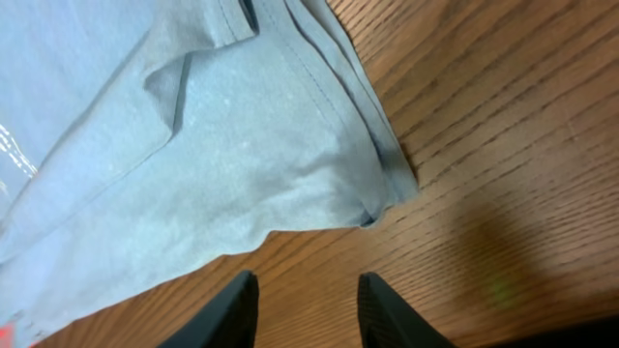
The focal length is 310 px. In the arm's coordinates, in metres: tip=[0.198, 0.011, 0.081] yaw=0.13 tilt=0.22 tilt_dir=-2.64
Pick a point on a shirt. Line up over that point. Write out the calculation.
Shirt: pixel (377, 188)
Spot straight below the gripper: (339, 166)
Offset right in the picture ≈ 0.021 m
Offset up in the picture ≈ -0.012 m
Picture right, in the arm's axes = (cos(yaw), sin(yaw)) = (cos(0.13), sin(0.13)) = (0.992, 0.130)
Picture up, in the arm's axes = (-sin(yaw), cos(yaw)) = (-0.130, 0.992)
Move = offset right × picture right + offset up × picture up = 0.021 × (0.992, 0.130) + (-0.012) × (-0.130, 0.992) = (0.022, -0.009) m
Goal = tip + move = (0.198, 0.011) + (0.022, -0.009) = (0.220, 0.002) m
Length of the move = √(0.022² + (-0.009)²) = 0.024 m
Lined up before moving (within 0.02 m)? 0.024 ≥ 0.02, so no
